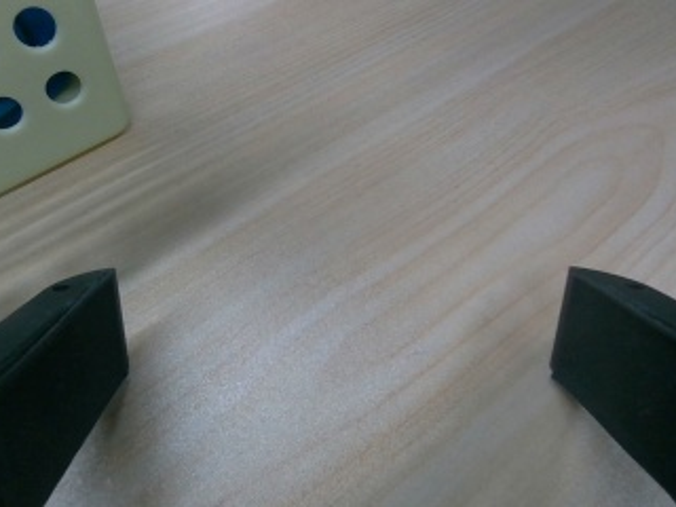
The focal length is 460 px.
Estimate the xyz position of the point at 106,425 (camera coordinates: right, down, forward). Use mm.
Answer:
(-46, 34, 87)

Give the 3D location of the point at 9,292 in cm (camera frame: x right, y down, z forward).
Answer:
(-7.6, 0.9, 10.0)

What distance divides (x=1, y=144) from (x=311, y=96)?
87mm

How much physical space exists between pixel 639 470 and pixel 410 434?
4.4 centimetres

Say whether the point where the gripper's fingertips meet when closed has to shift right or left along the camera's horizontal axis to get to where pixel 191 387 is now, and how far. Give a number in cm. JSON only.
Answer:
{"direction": "left", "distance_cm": 3.1}

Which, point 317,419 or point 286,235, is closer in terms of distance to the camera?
point 317,419

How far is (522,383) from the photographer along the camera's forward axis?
0.099 metres

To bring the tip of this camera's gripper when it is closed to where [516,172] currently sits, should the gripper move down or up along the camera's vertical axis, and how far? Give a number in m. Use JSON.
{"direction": "up", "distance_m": 0.030}

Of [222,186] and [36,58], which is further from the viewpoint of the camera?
[222,186]

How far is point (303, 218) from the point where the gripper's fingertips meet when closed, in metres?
0.020

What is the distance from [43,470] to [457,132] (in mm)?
129

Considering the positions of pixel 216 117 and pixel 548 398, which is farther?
pixel 216 117

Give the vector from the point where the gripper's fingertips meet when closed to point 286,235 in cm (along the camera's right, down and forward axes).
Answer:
(-1.4, -1.2, 0.1)

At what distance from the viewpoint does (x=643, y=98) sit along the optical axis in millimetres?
155

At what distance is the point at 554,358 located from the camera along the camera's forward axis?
0.100 meters

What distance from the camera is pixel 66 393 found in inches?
2.49

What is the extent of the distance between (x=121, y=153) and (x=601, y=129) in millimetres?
143

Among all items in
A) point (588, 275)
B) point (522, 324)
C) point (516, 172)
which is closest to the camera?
point (588, 275)

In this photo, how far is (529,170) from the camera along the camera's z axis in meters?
0.134

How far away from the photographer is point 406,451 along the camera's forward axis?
90mm

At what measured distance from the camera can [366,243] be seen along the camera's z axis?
0.116 metres

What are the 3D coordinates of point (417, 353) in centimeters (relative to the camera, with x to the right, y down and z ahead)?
(1.7, 2.2, 10.1)

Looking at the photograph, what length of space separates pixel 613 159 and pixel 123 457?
0.486 ft

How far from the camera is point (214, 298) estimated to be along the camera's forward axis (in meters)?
0.104

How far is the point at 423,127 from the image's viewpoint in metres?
0.141

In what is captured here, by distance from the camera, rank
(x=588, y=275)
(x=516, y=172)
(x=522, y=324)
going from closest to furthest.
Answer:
(x=588, y=275), (x=522, y=324), (x=516, y=172)

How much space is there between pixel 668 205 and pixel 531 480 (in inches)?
3.43
